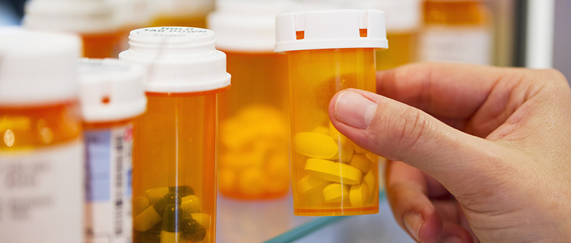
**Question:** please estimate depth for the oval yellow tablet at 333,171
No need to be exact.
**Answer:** Roughly 10 inches

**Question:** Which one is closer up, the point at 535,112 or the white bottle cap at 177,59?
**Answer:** The white bottle cap at 177,59

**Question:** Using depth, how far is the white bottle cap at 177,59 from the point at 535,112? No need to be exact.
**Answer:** Roughly 6 inches

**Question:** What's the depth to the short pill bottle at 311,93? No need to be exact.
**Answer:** Roughly 10 inches

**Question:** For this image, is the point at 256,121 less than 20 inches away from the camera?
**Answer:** Yes

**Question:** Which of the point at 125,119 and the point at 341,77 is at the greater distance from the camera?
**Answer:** The point at 341,77

